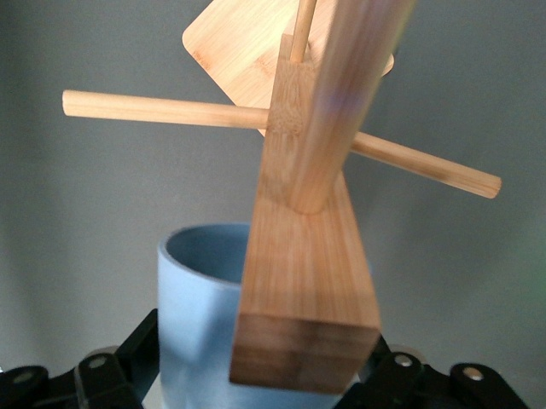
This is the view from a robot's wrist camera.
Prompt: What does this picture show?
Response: It shows a wooden stand with round pegs and a light blue cup beside it, seen from close up above a black gripper.

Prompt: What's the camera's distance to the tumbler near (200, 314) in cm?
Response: 9.9cm

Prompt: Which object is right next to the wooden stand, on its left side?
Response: A light blue cup.

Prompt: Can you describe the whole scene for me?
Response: A wooden rack with round pegs sticking out and a square base with rounded corners fills the middle of the view, against a plain grey surface. A light blue cup is at the lower left of it, partly hidden by the wood. Black gripper parts with metal screws show at the bottom left and bottom right.

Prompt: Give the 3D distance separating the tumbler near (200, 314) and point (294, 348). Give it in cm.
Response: 4.1cm

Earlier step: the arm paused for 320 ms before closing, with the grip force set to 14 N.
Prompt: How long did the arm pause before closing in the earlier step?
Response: The arm paused for 320 ms.

